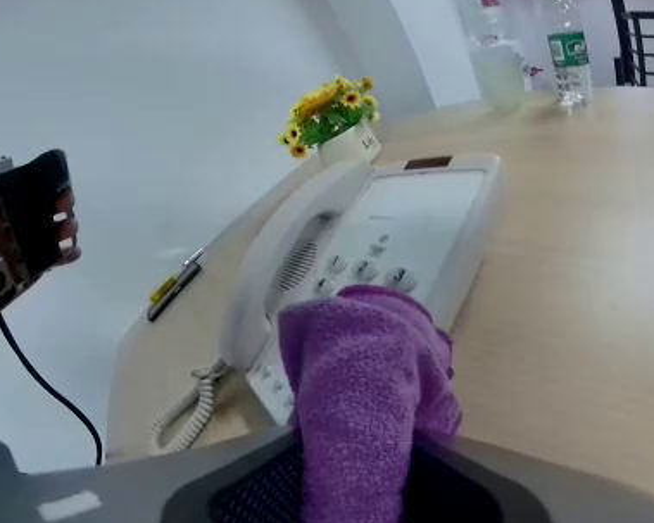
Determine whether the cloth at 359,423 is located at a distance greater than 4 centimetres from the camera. yes
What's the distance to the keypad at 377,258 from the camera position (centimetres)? 15.4
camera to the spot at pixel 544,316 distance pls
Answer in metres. 0.112
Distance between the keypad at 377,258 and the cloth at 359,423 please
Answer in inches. 4.1
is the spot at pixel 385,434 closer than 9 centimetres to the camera yes
